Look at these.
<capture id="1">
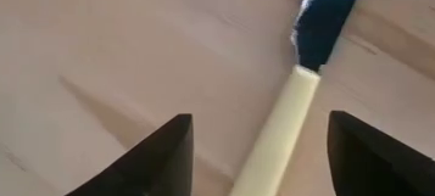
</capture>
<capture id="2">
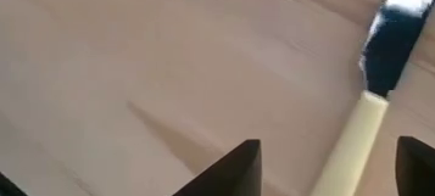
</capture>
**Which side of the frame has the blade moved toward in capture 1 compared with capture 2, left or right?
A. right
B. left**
B

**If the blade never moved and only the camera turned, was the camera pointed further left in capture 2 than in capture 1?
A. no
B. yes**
B

